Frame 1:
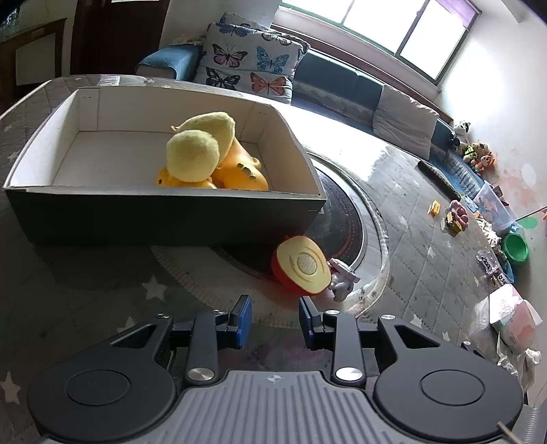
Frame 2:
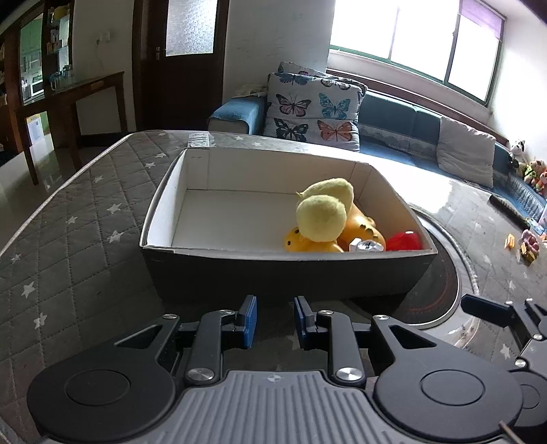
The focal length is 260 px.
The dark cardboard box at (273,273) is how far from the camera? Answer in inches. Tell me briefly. 7.9 in from the camera.
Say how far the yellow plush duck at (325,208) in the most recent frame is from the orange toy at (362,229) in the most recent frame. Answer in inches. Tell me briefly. It's about 2.4 in.
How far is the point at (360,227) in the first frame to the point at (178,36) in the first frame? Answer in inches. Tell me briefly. About 75.1 in.
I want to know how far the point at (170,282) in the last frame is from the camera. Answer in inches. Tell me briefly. 7.9 in or so.
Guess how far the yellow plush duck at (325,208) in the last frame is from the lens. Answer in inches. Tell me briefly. 8.7 in.
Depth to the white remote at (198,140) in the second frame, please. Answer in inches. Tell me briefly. Close to 19.2 in.
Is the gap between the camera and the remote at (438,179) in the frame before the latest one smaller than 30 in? yes
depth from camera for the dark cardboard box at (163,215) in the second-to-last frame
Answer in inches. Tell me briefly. Close to 6.9 in.
